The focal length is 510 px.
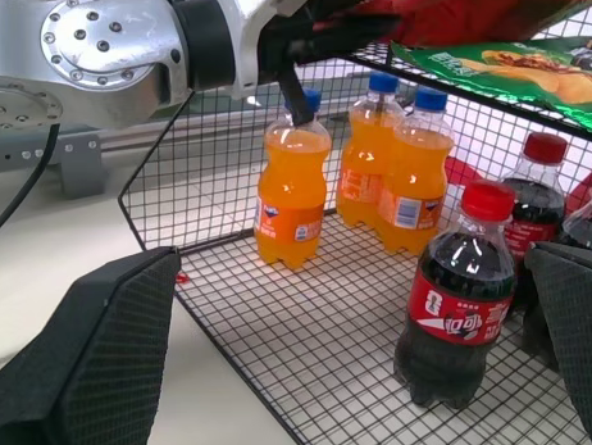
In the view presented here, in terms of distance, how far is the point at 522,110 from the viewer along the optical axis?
0.226 meters

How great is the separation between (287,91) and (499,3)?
0.432 feet

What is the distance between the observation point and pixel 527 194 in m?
0.374

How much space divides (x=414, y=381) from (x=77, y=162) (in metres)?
0.392

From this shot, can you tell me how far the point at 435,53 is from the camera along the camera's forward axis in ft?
0.854

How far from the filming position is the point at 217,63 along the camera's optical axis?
26.2 centimetres

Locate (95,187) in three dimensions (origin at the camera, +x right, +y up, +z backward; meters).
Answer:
(-0.213, 0.037, -0.541)

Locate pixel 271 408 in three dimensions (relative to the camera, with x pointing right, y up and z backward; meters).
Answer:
(-0.016, -0.119, -0.322)

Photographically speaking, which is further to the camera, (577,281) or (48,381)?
(577,281)

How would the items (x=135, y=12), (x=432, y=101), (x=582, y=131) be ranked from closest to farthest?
(x=582, y=131) < (x=135, y=12) < (x=432, y=101)

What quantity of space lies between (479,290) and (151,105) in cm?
20.5

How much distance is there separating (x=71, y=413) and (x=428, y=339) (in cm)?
27.4

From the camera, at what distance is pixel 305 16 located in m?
0.253

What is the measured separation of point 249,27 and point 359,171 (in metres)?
0.282

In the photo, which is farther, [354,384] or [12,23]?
[354,384]

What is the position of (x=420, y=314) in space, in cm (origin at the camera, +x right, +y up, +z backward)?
(7.7, -5.7, -30.7)

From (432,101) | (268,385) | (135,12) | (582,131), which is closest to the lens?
(582,131)

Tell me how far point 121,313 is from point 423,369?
0.279m

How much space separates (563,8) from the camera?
297 millimetres

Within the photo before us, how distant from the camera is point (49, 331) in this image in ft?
0.221

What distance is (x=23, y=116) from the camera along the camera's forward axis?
0.249 meters

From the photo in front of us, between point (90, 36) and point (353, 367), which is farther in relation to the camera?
point (353, 367)

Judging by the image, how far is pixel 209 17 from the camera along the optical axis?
256 millimetres
